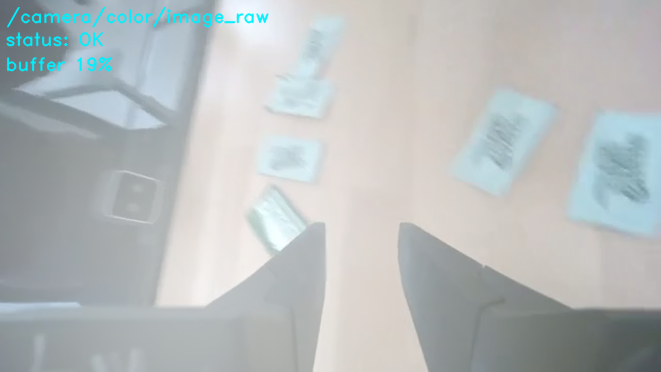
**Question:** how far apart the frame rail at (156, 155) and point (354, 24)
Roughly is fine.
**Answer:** 9 inches

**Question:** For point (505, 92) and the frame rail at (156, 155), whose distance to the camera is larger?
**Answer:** The frame rail at (156, 155)

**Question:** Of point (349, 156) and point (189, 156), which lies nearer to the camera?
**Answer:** Point (349, 156)

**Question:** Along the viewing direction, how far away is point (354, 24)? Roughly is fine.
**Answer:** 11 inches

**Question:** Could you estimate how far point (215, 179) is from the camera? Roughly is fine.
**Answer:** 12 inches

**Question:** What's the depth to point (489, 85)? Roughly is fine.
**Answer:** 8 inches

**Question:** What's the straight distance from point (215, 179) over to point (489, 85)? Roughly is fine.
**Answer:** 9 inches

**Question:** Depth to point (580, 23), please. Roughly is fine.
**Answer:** 8 inches

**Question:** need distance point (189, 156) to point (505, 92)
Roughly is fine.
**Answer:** 11 inches

